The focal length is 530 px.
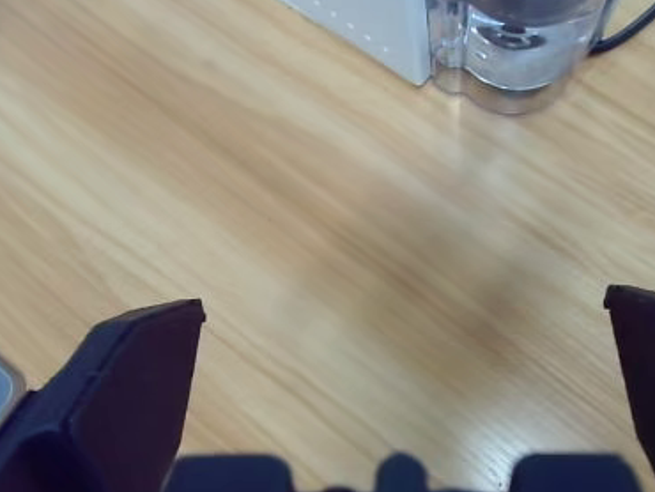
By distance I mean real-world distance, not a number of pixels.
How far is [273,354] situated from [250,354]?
13mm

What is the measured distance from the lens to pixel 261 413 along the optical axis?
285mm

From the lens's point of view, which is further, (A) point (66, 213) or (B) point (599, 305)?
(A) point (66, 213)

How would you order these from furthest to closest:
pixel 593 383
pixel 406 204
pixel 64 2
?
pixel 64 2 > pixel 406 204 > pixel 593 383

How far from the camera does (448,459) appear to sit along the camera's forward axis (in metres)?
0.255

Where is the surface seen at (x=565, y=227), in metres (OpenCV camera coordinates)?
(0.127, -0.011, 0.273)

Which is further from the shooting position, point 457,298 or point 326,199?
point 326,199

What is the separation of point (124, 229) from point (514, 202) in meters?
0.225

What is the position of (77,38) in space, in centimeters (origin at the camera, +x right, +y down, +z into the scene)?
(-15.3, -12.6, 37.3)

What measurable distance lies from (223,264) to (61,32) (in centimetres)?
18.9

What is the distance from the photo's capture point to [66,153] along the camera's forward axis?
35.4 cm

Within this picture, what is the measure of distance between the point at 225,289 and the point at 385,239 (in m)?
0.095

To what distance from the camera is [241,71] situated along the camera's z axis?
0.341 meters

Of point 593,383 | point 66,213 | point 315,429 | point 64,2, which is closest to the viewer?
point 593,383

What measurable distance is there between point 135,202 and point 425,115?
0.579ft

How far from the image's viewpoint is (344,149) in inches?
12.35

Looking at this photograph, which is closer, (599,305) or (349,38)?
(599,305)

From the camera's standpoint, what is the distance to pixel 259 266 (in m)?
0.307

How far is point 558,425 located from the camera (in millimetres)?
248

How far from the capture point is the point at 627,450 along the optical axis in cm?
23.6

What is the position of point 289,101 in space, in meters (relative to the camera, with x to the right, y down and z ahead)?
(-0.021, -0.082, 0.329)

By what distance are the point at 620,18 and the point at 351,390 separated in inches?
10.02

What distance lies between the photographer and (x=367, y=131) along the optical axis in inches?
12.33
